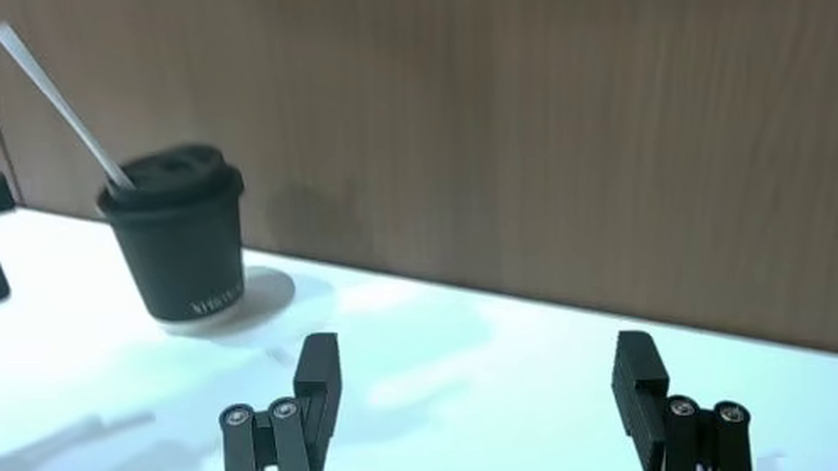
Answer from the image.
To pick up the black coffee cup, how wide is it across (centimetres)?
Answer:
7.4
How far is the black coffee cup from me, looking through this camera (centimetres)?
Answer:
39.1
